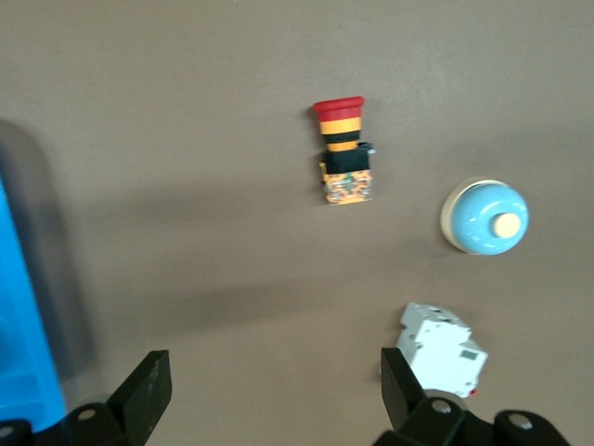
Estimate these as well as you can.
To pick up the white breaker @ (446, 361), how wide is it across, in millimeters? 73 mm
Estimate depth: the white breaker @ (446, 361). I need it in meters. 0.300 m
